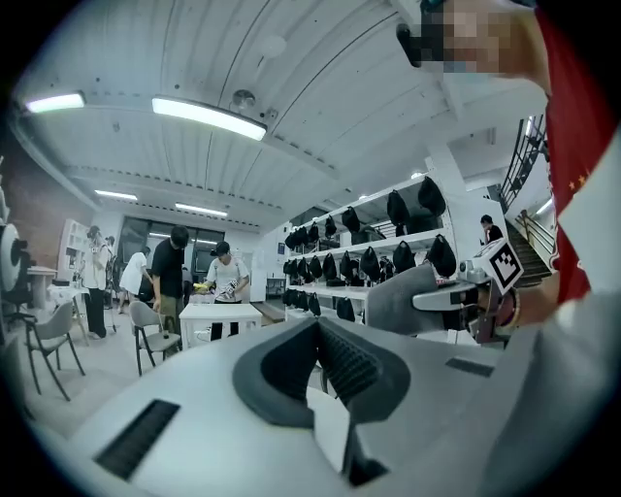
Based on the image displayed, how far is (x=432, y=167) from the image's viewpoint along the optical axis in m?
0.800

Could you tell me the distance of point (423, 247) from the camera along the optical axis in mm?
1056

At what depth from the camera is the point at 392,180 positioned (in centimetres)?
243.5

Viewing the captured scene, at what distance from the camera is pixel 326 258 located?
1.480m

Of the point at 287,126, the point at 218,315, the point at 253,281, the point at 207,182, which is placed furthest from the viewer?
the point at 253,281

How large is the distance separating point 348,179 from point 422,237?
1.822 meters

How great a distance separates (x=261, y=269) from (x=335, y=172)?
12.189 ft

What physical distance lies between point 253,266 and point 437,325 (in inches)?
191.87

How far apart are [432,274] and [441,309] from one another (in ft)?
0.204

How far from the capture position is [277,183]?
2.694m

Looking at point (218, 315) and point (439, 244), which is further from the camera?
point (218, 315)

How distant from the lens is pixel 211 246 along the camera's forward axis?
4239mm

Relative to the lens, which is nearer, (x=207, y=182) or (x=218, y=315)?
(x=218, y=315)

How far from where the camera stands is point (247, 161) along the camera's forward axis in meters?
2.030

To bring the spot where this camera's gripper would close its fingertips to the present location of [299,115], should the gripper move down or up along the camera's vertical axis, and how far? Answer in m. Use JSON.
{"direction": "up", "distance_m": 1.546}

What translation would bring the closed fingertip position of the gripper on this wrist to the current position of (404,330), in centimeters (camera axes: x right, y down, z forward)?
(13.5, 8.0, 8.1)

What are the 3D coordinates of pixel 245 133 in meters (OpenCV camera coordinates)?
(-0.693, -1.141, 1.182)

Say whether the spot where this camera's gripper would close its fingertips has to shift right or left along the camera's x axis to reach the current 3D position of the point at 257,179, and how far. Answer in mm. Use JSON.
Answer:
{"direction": "left", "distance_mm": 1054}

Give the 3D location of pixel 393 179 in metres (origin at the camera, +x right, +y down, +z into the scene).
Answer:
(1.486, -1.254, 2.393)

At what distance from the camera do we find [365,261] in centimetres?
109.5

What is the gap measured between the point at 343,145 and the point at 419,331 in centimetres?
222.7

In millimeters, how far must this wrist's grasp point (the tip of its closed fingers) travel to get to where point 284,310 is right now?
4013

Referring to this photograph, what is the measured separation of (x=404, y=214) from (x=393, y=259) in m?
0.345

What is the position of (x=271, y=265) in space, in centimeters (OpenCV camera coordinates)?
(-143.4, 65.0, 481.8)

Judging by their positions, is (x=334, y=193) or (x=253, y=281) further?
(x=253, y=281)

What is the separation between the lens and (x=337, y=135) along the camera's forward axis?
1621 mm

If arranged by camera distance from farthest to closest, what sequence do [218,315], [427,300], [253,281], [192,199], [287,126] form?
[253,281] → [192,199] → [287,126] → [218,315] → [427,300]
